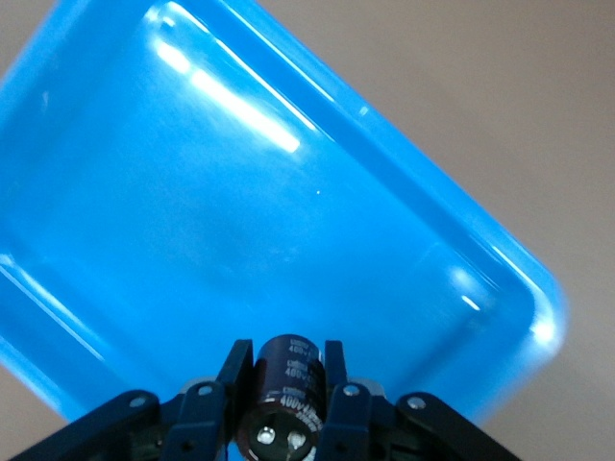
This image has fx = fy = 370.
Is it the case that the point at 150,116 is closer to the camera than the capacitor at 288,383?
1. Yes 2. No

2

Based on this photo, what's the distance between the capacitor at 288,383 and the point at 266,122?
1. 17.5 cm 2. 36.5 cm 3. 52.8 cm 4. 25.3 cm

1

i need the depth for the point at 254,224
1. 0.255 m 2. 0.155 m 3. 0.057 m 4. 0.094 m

1

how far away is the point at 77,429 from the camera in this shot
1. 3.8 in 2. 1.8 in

1

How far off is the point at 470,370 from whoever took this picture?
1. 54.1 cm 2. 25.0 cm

2

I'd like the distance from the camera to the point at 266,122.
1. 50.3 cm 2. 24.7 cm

2

